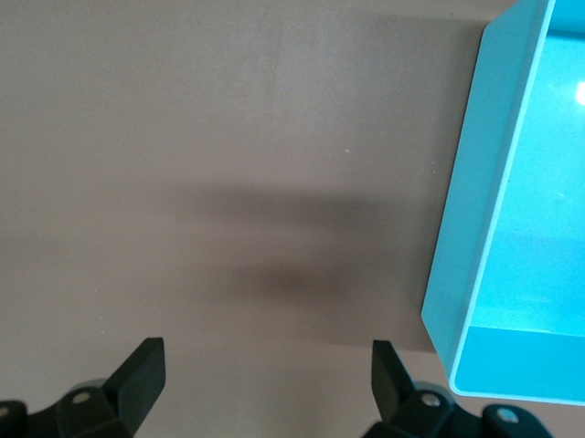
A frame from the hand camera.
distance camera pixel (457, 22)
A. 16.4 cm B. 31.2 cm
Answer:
B
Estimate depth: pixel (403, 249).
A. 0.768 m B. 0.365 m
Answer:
B
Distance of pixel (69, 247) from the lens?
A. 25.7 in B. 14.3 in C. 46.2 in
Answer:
B
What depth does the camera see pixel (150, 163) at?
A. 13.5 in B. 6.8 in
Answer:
A
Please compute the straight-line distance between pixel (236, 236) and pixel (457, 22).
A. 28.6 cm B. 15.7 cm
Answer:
A
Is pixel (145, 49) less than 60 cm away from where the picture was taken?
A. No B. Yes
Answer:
B
